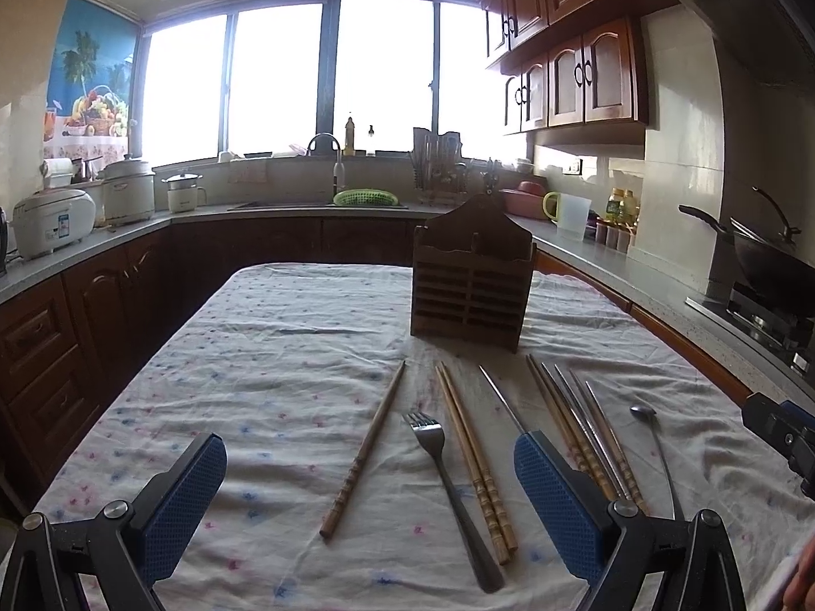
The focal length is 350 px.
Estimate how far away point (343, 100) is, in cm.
171.8
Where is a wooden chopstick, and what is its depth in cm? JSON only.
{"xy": [370, 438], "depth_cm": 28.4}
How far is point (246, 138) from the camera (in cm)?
181.9
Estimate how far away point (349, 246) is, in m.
1.489
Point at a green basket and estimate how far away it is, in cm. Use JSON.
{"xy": [351, 196], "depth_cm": 153.0}
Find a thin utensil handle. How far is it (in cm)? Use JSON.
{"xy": [487, 572], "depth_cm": 17.3}
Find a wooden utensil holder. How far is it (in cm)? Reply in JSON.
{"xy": [474, 258], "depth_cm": 40.8}
